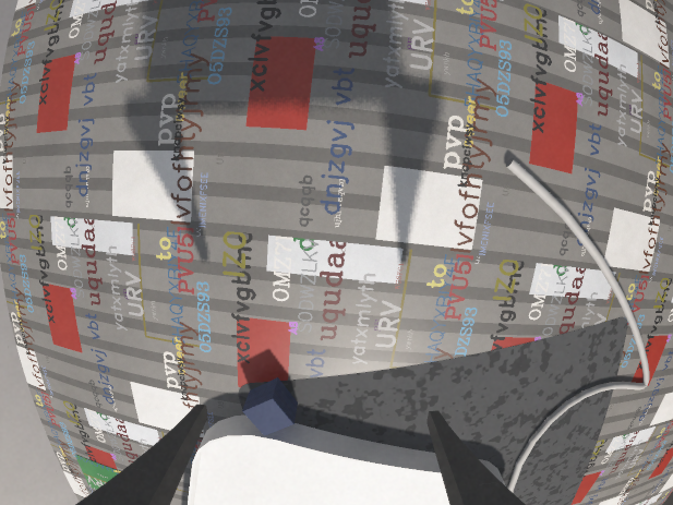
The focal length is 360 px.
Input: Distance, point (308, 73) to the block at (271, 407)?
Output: 7.5 in
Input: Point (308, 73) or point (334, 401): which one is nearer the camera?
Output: point (308, 73)
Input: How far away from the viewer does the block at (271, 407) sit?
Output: 7.7 in
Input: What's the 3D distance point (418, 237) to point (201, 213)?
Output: 4.9 in
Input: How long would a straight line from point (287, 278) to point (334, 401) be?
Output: 3.6 in
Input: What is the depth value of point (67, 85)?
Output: 6.8 in
